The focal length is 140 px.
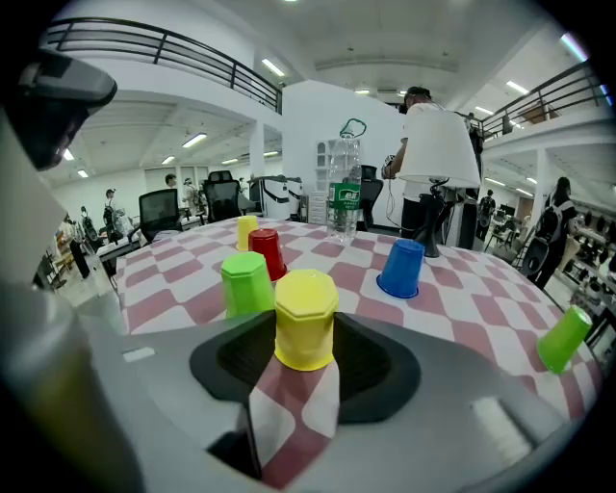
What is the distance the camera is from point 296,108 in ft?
8.549

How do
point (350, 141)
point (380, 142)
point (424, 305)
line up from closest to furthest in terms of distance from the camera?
point (424, 305), point (350, 141), point (380, 142)

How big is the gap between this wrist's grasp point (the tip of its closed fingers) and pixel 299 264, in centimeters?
17.4

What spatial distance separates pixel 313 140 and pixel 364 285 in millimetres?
3351

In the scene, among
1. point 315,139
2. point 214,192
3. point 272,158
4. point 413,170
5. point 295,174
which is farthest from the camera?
point 272,158

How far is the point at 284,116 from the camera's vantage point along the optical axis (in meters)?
2.806

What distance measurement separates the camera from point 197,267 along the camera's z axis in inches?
9.98

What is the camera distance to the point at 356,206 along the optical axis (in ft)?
1.188

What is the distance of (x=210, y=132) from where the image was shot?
9.077 feet

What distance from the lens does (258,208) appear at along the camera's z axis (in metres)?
2.401

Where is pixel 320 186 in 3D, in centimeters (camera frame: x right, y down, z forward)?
(32.8, -118.2, 296.6)

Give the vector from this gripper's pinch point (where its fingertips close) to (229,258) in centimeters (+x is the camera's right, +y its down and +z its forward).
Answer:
(-7.4, -3.5, 3.8)

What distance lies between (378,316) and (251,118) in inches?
133.00

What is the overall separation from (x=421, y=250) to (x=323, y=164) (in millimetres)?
3063

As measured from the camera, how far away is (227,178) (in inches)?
68.64

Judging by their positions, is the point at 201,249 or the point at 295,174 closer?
the point at 201,249

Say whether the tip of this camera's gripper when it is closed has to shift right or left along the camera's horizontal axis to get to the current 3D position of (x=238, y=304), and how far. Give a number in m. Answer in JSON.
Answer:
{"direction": "left", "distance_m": 0.059}

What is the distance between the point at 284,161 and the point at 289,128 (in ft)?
2.592

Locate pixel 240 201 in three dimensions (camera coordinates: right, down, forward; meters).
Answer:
(-1.075, -0.660, 2.228)

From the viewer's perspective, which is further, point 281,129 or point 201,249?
point 281,129

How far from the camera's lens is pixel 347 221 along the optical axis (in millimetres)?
367

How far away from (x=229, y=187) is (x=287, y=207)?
42.85 inches

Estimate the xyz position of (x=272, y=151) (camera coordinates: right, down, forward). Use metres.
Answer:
(-1.166, -3.221, 4.643)

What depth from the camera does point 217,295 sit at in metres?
0.188

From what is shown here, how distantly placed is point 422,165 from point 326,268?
294 millimetres

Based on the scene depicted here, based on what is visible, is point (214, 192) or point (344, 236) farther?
point (214, 192)

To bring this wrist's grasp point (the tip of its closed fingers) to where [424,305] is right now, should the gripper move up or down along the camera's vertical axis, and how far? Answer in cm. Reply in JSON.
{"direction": "down", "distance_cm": 3.8}
